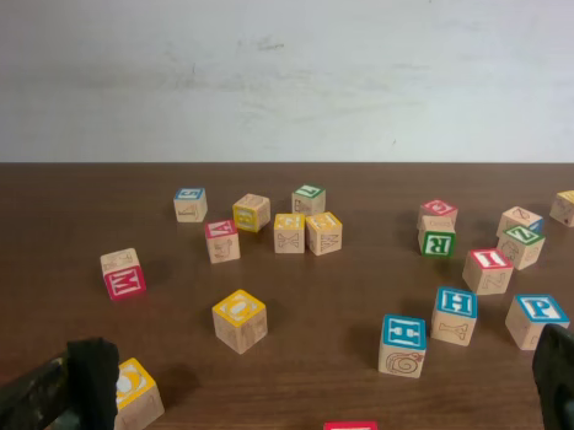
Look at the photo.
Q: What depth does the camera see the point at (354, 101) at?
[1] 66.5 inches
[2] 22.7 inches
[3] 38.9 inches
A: [2] 22.7 inches
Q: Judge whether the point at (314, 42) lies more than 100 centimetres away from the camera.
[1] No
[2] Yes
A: [1] No
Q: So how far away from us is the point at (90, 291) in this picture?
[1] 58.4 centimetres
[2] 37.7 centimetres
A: [2] 37.7 centimetres
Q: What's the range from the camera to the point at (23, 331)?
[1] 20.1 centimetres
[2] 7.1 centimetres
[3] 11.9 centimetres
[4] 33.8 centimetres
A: [4] 33.8 centimetres
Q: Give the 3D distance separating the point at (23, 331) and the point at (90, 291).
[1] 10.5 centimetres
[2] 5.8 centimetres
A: [2] 5.8 centimetres
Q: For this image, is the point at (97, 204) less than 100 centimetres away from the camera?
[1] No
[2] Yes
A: [2] Yes
